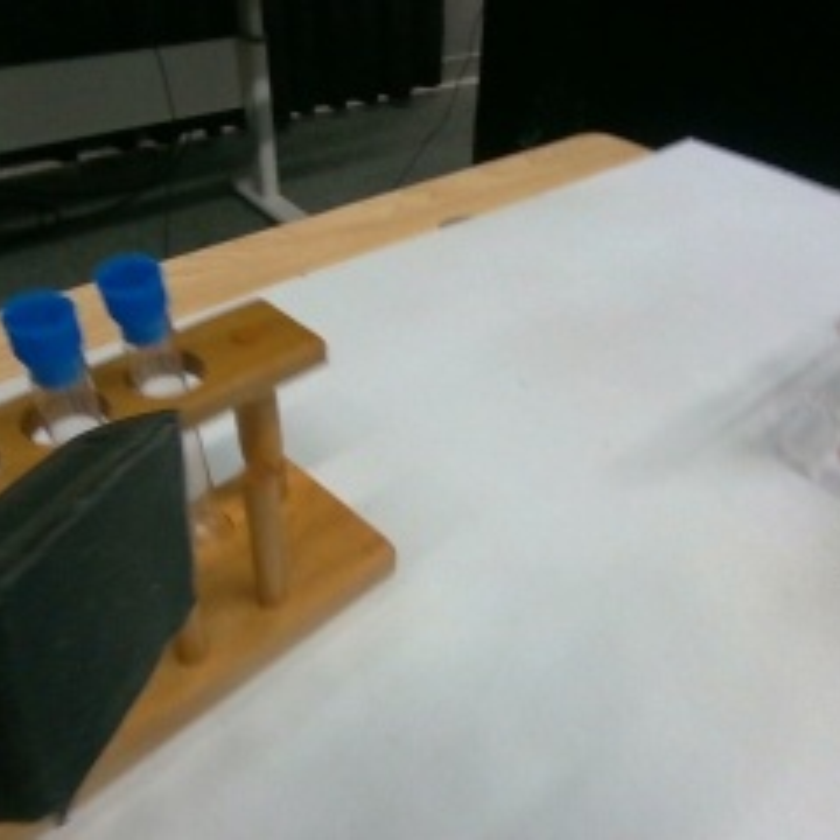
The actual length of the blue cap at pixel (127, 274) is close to 0.9 in.
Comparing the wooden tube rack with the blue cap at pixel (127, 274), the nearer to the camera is the blue cap.
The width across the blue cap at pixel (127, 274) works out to 0.6 in.
